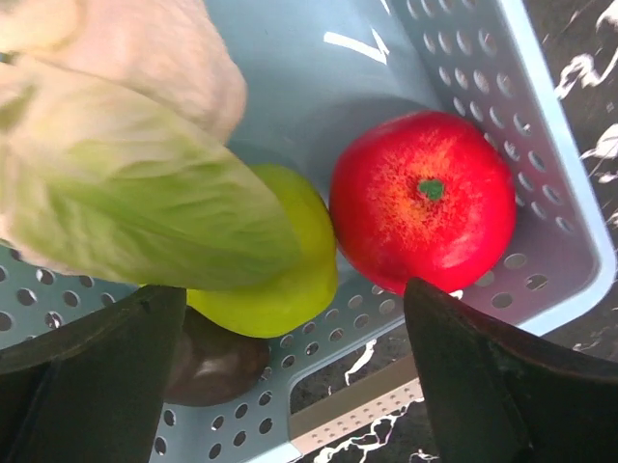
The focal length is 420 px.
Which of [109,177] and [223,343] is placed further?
[223,343]

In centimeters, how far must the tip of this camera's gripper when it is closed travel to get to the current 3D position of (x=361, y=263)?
3.4

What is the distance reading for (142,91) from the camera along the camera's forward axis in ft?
0.380

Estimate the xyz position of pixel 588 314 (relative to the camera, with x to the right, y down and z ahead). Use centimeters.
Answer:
(17.6, 5.3, 26.3)

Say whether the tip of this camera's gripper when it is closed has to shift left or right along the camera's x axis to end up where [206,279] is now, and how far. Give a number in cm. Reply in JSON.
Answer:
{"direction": "left", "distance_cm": 2.6}

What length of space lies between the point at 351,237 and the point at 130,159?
0.088 metres

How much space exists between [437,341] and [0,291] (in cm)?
16.7

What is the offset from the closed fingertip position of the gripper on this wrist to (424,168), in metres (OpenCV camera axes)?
(0.047, -0.042, 0.002)

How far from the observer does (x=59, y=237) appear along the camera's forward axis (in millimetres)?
116

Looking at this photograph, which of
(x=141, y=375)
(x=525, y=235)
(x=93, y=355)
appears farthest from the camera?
(x=525, y=235)

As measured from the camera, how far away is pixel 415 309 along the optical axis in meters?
0.135

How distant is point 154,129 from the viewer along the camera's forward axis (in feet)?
0.367

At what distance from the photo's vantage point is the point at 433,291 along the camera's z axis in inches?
4.90

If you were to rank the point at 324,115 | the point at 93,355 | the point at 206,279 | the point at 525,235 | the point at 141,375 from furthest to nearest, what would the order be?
the point at 324,115
the point at 525,235
the point at 206,279
the point at 141,375
the point at 93,355

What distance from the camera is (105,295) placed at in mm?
214

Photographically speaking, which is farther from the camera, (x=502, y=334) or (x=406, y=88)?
(x=406, y=88)

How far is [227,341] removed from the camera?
0.624ft

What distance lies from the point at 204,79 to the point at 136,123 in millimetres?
27

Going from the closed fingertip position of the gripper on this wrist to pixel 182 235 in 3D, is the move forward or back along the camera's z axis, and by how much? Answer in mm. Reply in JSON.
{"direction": "back", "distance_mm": 29}

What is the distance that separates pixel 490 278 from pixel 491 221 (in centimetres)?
3.9

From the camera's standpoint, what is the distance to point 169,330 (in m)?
0.131

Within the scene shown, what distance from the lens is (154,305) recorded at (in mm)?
117

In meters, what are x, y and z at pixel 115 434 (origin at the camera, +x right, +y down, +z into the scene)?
(-0.044, 0.046, 0.092)

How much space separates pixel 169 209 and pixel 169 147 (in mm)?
17

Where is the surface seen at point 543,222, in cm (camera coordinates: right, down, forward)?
(9.3, -0.4, 16.7)

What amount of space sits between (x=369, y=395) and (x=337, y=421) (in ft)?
0.056

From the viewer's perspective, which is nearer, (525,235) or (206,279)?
(206,279)
